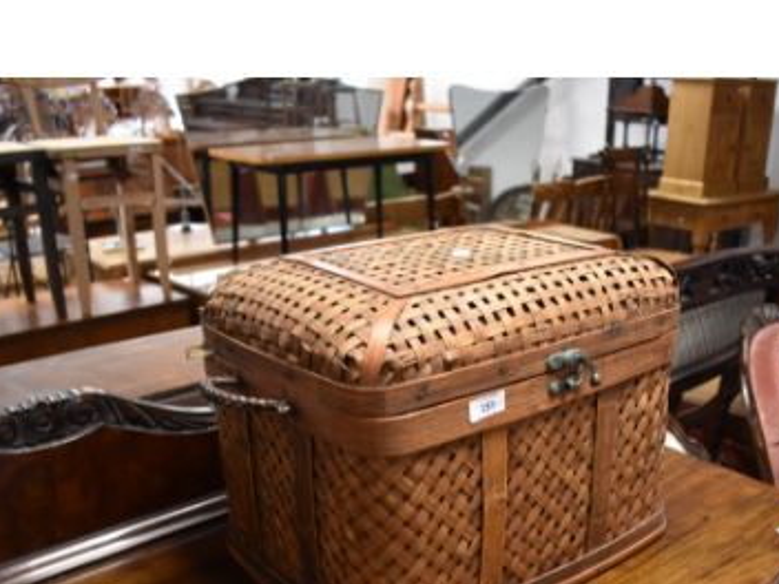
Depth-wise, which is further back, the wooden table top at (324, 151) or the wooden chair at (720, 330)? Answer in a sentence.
The wooden table top is further away.
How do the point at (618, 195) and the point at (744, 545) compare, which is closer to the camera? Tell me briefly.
The point at (744, 545), I think.
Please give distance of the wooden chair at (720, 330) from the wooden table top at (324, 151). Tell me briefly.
Straight line: 2.15 meters.
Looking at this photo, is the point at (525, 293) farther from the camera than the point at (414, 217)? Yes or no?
no
